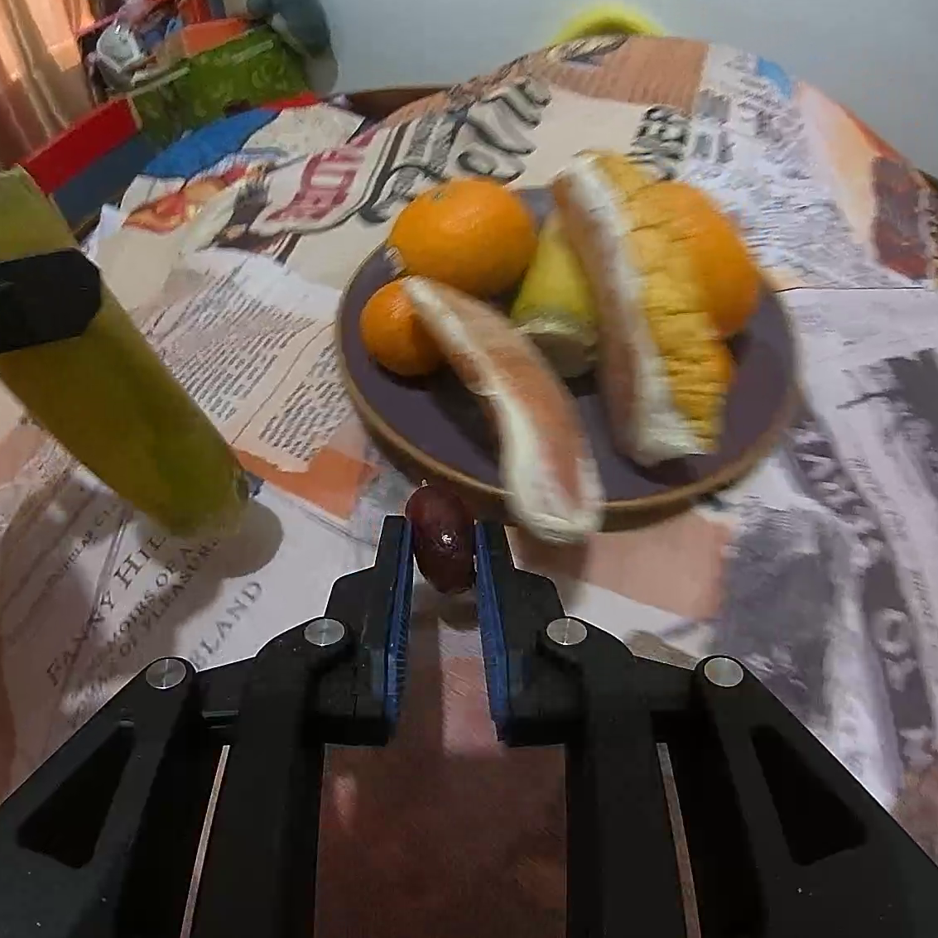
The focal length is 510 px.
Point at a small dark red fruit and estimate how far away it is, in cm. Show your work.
Position in the image: (440, 517)
Edge pixels: (432, 486), (456, 592)
Size in pixels = sqrt((456 - 432)^2 + (592 - 486)^2) = 109 px
Actual size ≈ 2.7 cm
Distance from the camera = focal length * actual size / size in pixels = 510 * 2.7 / 109 = 12.6 cm
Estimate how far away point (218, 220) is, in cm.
31.3
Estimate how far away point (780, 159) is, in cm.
32.7
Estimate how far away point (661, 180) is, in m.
0.316
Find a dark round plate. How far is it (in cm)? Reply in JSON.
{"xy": [430, 420], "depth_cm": 17.8}
